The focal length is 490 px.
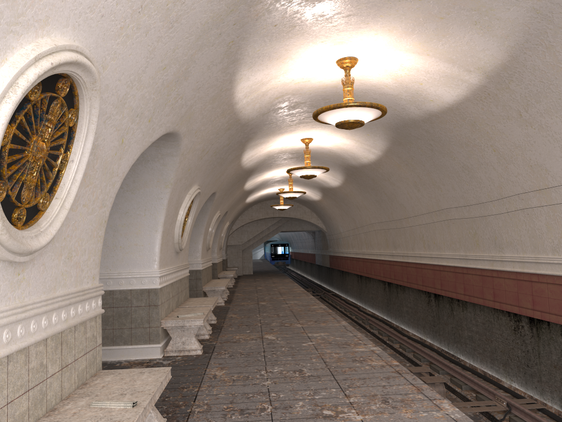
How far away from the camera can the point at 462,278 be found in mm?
9855

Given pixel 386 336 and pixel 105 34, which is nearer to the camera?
pixel 105 34

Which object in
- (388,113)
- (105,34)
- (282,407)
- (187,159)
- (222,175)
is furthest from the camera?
(222,175)

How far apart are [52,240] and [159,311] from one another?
3.95 meters

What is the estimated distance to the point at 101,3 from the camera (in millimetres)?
2679

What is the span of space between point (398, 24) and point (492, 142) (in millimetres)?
2717

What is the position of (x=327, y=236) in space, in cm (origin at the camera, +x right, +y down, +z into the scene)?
(252, 137, 2614)

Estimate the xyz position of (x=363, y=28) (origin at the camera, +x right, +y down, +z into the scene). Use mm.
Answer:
(965, -2132, 5685)

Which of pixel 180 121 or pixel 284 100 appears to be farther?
pixel 284 100

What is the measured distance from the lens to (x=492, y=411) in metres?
7.16

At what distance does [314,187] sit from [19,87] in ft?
56.4

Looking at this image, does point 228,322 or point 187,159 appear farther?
point 228,322

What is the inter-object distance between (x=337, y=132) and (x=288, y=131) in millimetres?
1110

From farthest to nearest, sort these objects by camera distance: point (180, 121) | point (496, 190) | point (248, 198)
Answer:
1. point (248, 198)
2. point (496, 190)
3. point (180, 121)

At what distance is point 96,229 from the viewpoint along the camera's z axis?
4053 millimetres

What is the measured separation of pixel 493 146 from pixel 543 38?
2551 mm

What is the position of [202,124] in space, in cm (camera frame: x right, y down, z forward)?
(-102, -112, 630)

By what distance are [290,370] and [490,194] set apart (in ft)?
15.2

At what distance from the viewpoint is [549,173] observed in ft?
21.3

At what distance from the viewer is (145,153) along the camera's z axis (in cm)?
622

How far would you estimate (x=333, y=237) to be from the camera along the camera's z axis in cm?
2437

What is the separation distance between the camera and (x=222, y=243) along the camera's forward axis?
2094 cm

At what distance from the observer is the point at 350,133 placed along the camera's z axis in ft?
34.6
